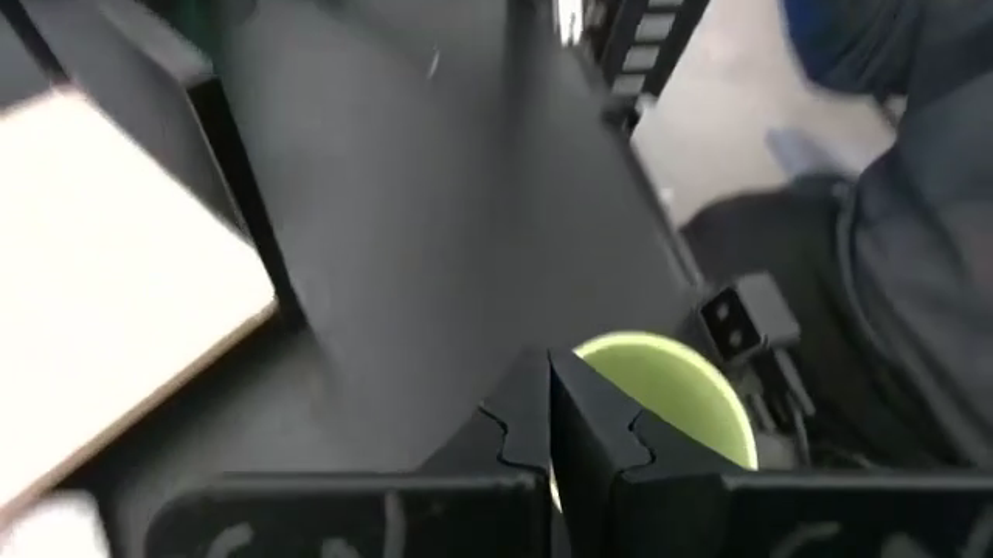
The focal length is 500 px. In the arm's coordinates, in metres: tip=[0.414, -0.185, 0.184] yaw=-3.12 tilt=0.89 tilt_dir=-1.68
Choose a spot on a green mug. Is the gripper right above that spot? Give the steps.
Green mug: pixel (649, 365)
Spot straight below the gripper: (464, 496)
Error right in the picture ≈ 0.069 m
Error up in the picture ≈ 0.041 m
Picture right, in the arm's axes = (cos(yaw), sin(yaw)) = (cos(-3.12), sin(-3.12)) = (-1.000, -0.022)
Picture up, in the arm's axes = (-sin(yaw), cos(yaw)) = (0.022, -1.000)
Move = error right * picture right + error up * picture up = 0.069 * (-1.000, -0.022) + 0.041 * (0.022, -1.000) = (-0.068, -0.043) m
Target = tip + move = (0.414, -0.185) + (-0.068, -0.043) = (0.346, -0.228) m
Distance to move = sqrt((-0.068)^2 + (-0.043)^2) = 0.080 m
Lined up (within 0.02 m)? 0.080 >= 0.02, so no
